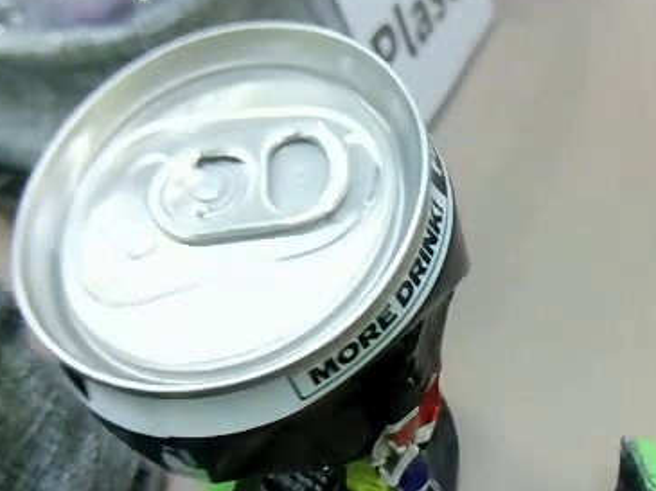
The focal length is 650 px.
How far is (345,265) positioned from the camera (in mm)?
70

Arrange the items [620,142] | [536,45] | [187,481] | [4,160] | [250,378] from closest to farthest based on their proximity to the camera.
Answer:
[250,378] → [187,481] → [4,160] → [620,142] → [536,45]

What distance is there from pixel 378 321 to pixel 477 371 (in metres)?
0.132

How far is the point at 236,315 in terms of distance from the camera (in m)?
0.069

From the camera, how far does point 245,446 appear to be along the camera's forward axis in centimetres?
7.4

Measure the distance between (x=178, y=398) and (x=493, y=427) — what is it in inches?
5.28

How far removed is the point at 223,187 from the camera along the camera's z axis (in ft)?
0.253

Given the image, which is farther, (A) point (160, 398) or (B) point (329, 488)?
(B) point (329, 488)

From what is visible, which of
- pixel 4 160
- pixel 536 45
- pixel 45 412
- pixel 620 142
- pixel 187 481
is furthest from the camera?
pixel 536 45

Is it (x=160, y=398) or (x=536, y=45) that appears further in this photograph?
(x=536, y=45)

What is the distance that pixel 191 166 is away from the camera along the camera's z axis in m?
0.080

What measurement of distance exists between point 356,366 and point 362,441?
26mm

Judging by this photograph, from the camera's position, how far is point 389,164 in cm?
7.5

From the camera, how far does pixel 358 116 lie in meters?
0.081

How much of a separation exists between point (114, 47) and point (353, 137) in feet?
0.312

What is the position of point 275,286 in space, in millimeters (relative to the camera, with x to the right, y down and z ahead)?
(-6, 4, 70)

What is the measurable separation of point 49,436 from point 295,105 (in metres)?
0.095

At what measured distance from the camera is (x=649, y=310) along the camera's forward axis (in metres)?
0.197

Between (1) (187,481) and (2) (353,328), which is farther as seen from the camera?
(1) (187,481)

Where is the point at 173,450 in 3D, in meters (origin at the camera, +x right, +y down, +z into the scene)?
(-0.019, 0.024, 0.075)

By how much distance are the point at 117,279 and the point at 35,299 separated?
11mm

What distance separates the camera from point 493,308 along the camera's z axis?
0.672ft

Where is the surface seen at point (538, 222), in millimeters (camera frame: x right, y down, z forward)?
(74, -9, 224)
